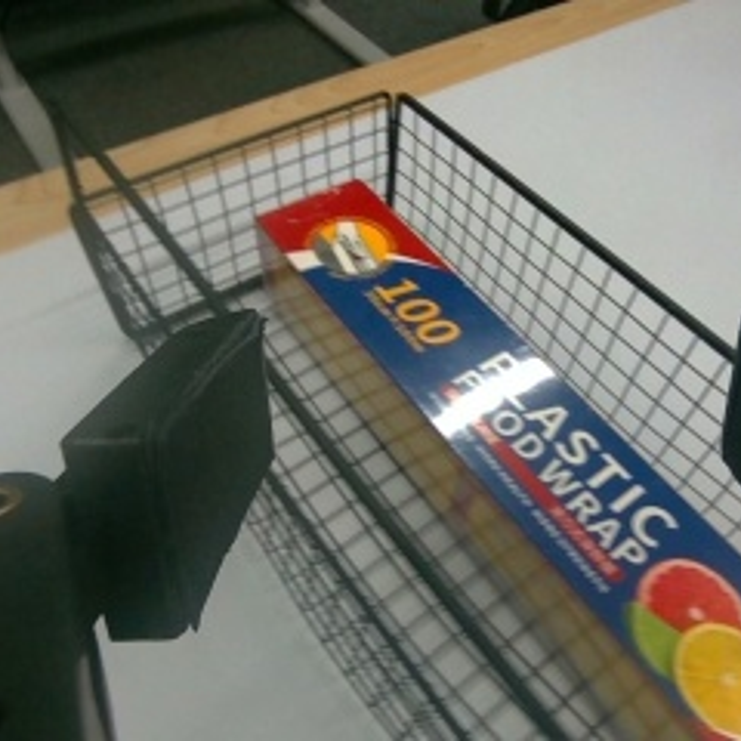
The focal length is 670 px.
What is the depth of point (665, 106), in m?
0.465
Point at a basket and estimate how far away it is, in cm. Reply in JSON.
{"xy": [455, 671], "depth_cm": 23.1}
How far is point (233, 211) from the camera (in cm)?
35.2
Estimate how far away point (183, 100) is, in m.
1.519
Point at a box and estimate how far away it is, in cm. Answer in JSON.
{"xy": [693, 646], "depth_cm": 18.7}
